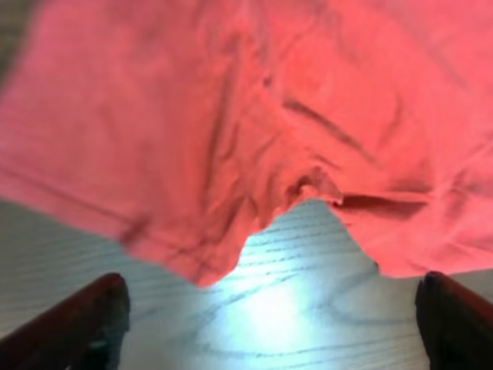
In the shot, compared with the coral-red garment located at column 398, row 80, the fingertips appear lower.
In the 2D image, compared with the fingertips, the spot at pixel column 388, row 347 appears lower.
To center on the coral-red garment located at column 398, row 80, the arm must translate right.
